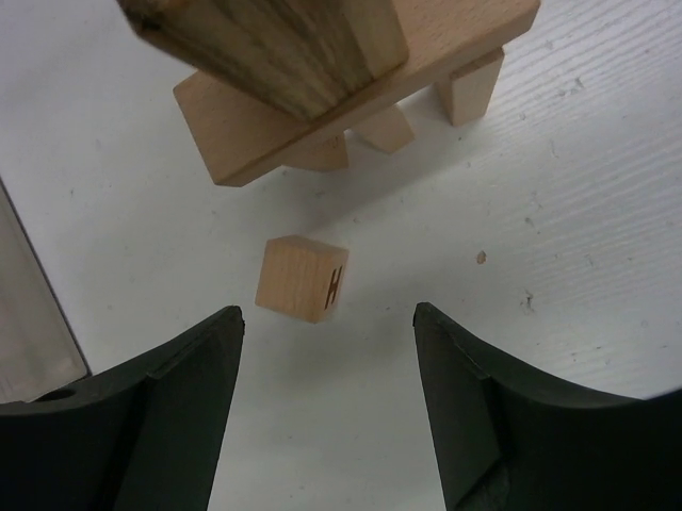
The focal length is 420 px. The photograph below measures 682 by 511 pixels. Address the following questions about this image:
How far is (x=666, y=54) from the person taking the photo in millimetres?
156

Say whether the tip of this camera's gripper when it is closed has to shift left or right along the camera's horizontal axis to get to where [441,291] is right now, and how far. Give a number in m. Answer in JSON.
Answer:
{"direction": "right", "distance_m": 0.050}

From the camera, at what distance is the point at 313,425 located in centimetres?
21.6

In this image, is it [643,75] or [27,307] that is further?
[27,307]

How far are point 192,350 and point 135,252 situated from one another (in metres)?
0.15

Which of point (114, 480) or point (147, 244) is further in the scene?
point (147, 244)

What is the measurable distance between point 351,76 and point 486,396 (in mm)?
68

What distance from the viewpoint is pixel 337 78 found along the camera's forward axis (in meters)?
0.09

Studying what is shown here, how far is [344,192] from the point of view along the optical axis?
0.20 meters

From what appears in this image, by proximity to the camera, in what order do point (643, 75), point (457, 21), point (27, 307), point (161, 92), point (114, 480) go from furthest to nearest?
point (27, 307), point (161, 92), point (643, 75), point (457, 21), point (114, 480)

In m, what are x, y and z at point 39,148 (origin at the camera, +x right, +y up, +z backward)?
(-0.174, 0.063, -0.238)

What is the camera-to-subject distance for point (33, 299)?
0.25 metres

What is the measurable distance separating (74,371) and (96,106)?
0.16 meters

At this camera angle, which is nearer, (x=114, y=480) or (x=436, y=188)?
(x=114, y=480)

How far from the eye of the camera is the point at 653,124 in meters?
0.16

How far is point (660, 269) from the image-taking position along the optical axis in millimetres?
166

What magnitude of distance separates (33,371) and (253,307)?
164 mm

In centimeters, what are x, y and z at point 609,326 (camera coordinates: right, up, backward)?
(11.1, -2.8, -17.4)

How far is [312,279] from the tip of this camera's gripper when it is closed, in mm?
29

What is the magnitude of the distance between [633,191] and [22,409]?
19.7 cm

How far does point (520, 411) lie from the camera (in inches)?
2.38

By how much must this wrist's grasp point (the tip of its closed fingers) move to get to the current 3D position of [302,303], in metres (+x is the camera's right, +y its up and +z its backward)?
(-0.012, 0.000, -0.028)

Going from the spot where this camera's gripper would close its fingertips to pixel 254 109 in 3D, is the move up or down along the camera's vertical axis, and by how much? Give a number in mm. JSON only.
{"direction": "up", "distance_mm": 57}

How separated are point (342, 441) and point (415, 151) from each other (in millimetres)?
146

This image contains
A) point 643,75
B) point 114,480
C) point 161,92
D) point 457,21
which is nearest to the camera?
point 114,480

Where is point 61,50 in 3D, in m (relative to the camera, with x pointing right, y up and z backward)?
(-0.153, 0.113, -0.226)

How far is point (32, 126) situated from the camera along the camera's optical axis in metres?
0.24
